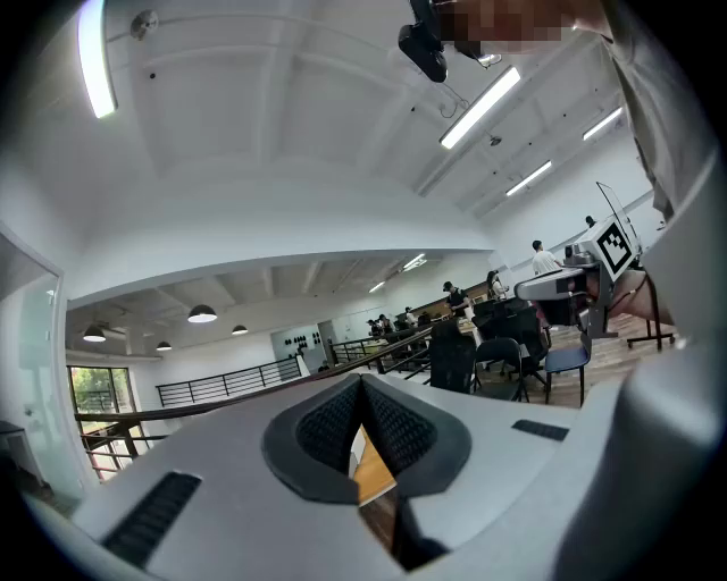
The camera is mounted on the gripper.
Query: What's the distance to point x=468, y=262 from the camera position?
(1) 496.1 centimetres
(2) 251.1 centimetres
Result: 1
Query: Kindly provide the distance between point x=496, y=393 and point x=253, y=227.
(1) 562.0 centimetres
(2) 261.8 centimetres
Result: 2
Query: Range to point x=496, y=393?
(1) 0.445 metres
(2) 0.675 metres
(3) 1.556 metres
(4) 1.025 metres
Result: 4
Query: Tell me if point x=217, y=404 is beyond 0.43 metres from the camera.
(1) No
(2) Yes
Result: 2
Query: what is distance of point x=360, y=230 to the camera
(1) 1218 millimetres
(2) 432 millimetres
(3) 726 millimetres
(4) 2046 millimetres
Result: 4
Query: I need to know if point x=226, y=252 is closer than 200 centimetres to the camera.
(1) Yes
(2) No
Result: 1
